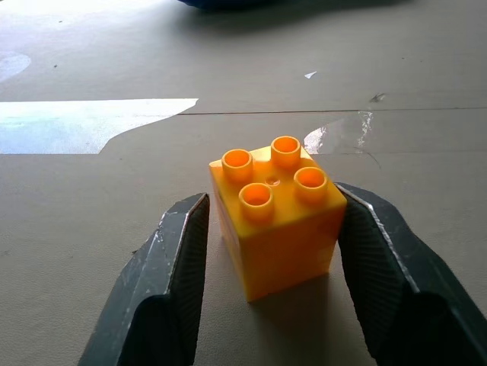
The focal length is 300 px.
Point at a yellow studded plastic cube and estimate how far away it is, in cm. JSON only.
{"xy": [281, 207], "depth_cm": 8.4}
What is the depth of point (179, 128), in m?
0.189
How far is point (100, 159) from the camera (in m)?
0.171
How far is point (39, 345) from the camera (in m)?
0.096
